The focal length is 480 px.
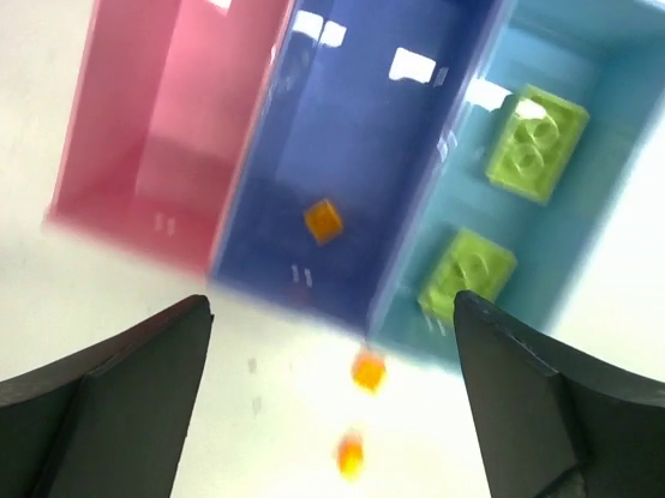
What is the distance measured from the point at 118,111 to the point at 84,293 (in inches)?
4.90

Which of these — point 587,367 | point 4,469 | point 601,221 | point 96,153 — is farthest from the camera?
point 96,153

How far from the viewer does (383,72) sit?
24.4cm

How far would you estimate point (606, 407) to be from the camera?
6.1cm

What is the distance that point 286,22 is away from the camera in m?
0.179

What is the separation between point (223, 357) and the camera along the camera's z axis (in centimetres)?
29.6

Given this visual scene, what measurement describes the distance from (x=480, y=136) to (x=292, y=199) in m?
0.107

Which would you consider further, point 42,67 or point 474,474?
point 474,474

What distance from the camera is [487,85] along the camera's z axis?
0.792 ft

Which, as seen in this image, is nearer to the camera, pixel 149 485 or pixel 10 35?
pixel 149 485

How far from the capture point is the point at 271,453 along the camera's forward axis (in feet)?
1.021

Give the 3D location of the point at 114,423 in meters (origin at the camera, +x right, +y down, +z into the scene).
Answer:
(-0.041, 0.033, 0.090)

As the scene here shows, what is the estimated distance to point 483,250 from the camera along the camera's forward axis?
0.244 m

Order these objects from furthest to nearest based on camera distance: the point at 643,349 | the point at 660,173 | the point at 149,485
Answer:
1. the point at 643,349
2. the point at 660,173
3. the point at 149,485

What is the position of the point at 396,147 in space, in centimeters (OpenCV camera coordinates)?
(3.5, -5.5, 25.3)

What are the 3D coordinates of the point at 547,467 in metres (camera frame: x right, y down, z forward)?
(0.037, 0.037, 0.079)

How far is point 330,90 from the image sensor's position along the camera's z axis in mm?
249

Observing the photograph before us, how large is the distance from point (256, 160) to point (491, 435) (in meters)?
0.142

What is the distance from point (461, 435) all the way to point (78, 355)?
0.259m

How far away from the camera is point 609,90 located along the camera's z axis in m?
0.221

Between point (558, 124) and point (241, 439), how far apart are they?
0.264m

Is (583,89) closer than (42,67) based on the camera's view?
Yes

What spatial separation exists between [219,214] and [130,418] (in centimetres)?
18.3
